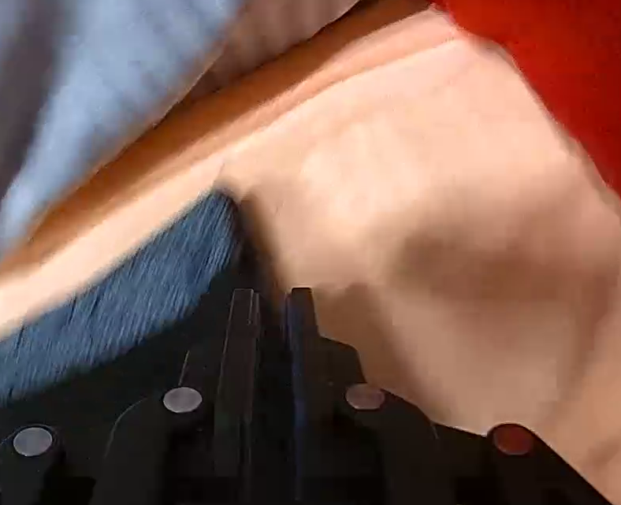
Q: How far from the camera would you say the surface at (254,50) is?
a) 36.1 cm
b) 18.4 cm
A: b
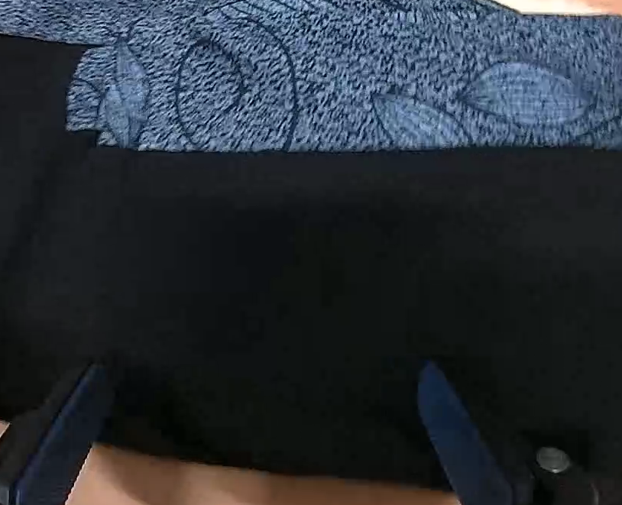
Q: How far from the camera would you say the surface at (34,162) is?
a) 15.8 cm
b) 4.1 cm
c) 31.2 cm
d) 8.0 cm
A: a
